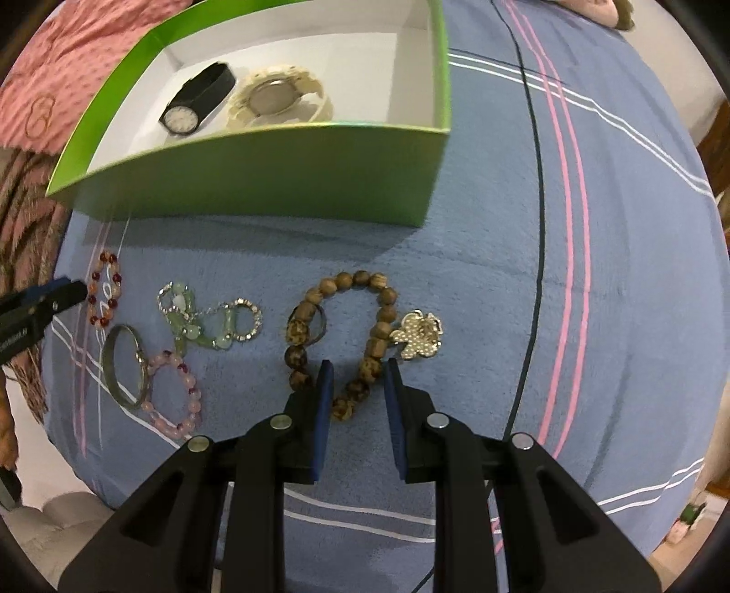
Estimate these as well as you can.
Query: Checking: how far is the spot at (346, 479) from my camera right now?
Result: ~12.5 cm
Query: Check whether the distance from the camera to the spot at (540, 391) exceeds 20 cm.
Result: no
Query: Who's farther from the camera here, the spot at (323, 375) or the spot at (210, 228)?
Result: the spot at (210, 228)
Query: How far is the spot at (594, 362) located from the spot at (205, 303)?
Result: ~23.0 cm
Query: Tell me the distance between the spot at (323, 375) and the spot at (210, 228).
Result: ~11.5 cm
